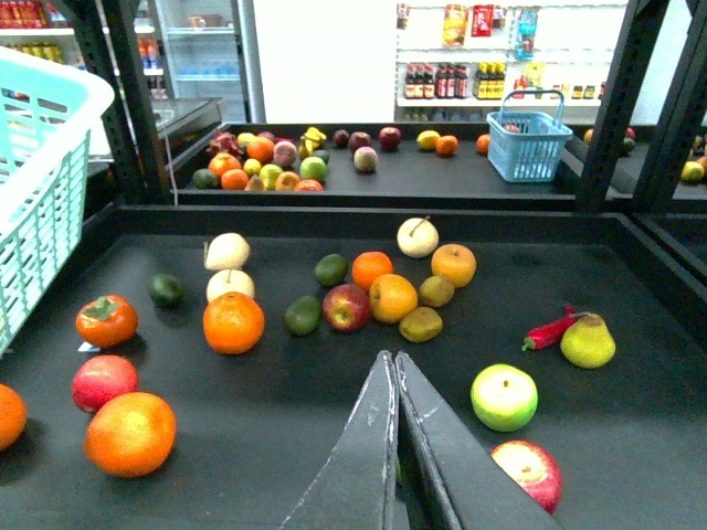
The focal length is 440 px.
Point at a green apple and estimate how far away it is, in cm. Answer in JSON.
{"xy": [505, 395], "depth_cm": 56.0}
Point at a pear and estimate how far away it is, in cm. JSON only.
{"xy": [588, 341], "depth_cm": 65.8}
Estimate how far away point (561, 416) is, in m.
0.601
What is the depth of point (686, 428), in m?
0.585
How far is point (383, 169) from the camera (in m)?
1.517
